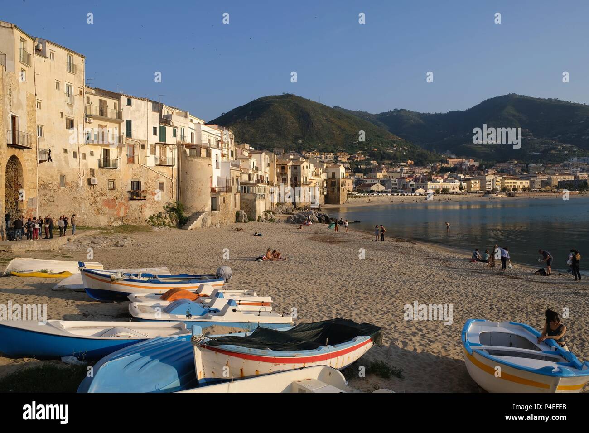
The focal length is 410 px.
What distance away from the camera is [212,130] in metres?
49.0

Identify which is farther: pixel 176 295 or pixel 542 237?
pixel 542 237

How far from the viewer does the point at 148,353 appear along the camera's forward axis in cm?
705

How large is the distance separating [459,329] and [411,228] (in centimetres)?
4391

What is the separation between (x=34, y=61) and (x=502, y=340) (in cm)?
3050

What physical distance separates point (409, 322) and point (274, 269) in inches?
385

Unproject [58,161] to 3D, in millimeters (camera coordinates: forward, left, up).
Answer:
(29500, 16853, 3966)

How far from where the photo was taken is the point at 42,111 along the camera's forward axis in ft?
92.1

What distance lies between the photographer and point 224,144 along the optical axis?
52406 millimetres

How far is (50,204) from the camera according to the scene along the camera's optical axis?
29141 mm

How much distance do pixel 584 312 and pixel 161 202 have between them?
32.3m

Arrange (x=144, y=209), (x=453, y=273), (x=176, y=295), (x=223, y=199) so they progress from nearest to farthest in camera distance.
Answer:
(x=176, y=295) → (x=453, y=273) → (x=144, y=209) → (x=223, y=199)

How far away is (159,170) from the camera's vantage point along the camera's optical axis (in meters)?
37.5

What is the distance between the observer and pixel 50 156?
94.6 feet

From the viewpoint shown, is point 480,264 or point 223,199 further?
point 223,199

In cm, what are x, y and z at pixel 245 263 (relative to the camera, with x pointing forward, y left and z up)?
(2297, 271, -261)

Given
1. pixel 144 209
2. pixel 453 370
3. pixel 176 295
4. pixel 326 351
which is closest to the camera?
pixel 326 351

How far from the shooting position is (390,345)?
409 inches

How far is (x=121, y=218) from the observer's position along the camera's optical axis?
113 ft

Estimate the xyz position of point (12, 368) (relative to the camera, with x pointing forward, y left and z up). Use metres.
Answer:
(7.62, 5.20, -2.81)

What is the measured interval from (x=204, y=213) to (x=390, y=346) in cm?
3209

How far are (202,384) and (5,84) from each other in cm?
2353

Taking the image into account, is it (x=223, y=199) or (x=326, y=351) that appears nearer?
(x=326, y=351)
